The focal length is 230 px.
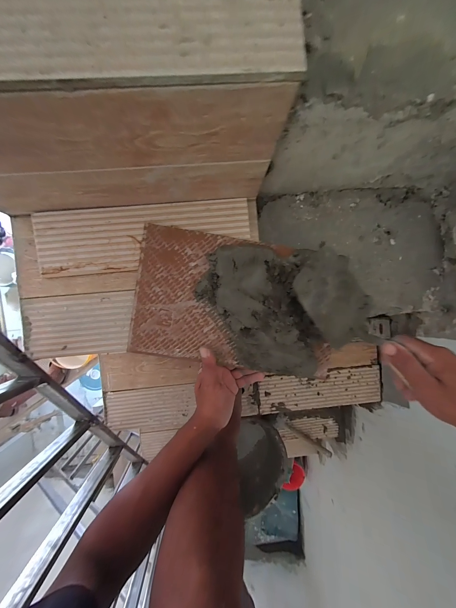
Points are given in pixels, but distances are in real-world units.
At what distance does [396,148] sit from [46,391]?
639 millimetres

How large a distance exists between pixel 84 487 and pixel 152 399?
20.7 centimetres

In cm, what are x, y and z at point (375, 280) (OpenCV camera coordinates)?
(27.9, -4.4, 43.2)

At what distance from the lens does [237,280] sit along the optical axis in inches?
14.08

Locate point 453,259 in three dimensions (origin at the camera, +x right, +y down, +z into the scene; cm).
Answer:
(41.5, -8.2, 42.1)

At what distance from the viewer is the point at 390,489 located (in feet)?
2.380

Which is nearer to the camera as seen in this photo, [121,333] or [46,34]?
[46,34]

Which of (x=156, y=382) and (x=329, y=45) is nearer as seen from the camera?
(x=329, y=45)

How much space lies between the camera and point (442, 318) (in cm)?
44.8

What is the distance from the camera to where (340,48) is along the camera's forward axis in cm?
19.7

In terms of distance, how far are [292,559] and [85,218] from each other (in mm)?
2368

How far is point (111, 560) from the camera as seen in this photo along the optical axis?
0.298 metres

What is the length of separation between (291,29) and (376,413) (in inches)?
31.70

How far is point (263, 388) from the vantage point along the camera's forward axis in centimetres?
61.0

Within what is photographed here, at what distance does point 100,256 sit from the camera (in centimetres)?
36.4

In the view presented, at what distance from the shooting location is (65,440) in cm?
41.0

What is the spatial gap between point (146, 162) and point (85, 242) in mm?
176

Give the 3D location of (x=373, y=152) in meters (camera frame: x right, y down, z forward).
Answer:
(0.196, -0.204, 0.306)

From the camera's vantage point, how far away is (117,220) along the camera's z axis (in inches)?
14.40

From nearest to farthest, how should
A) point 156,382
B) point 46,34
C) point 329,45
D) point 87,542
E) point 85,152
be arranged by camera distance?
1. point 46,34
2. point 329,45
3. point 85,152
4. point 87,542
5. point 156,382

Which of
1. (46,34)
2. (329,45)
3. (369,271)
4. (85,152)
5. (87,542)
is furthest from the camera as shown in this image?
(369,271)

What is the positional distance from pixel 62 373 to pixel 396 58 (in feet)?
5.892

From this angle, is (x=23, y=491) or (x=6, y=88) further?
(x=23, y=491)
